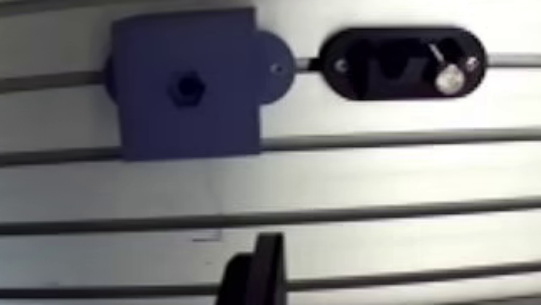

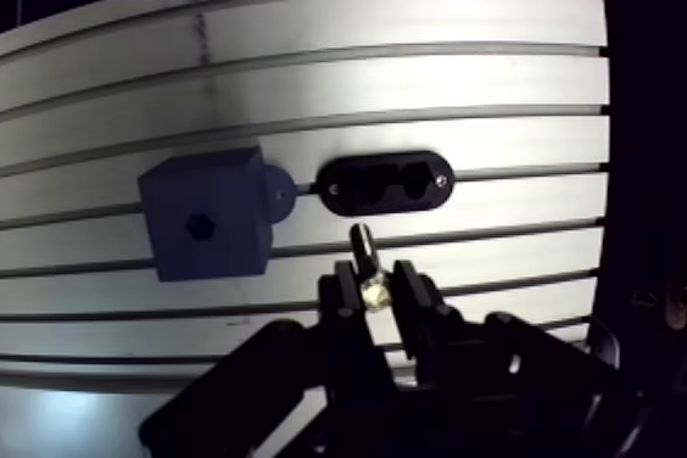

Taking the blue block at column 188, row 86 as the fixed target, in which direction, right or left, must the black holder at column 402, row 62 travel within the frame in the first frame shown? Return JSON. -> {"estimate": "left"}
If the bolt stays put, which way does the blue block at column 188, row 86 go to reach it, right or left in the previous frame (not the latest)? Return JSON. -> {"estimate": "right"}
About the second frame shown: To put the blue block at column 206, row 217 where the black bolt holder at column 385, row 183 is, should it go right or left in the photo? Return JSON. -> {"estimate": "right"}
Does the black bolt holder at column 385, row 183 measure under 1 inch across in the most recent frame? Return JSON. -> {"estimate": false}
